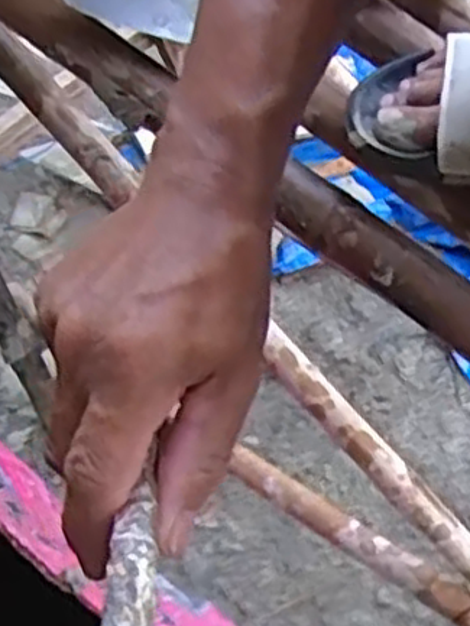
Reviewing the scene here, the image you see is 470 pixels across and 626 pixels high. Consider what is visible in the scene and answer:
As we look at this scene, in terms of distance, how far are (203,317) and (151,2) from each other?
16.41 inches

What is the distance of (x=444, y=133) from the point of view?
22.59 inches

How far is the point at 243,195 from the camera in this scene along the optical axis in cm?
32.0

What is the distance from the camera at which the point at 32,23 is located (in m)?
0.67

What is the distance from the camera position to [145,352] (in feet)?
0.94

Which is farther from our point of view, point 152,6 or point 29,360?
point 29,360

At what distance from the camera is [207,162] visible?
0.32 meters

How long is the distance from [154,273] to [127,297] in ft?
0.04

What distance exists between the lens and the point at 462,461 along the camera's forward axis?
2.05 m

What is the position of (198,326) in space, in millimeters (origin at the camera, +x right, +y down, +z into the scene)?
(-11, 3, 298)

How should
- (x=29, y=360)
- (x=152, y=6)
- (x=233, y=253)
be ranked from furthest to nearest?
(x=29, y=360) > (x=152, y=6) > (x=233, y=253)

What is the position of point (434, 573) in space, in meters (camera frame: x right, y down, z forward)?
(0.257, 0.325, 1.230)

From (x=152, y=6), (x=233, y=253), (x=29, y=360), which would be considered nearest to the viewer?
(x=233, y=253)

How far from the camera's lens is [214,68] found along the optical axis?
0.33 m

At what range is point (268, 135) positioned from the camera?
32.5 centimetres

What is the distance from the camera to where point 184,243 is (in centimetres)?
31.4

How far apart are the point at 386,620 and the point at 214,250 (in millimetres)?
1903

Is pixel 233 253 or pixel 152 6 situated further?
pixel 152 6

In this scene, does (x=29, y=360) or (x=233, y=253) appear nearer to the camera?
(x=233, y=253)

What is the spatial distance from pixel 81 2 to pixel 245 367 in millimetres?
422

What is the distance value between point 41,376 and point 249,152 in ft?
5.72

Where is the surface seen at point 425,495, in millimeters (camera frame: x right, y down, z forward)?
(232, 215, 1150)

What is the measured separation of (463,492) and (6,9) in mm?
1614
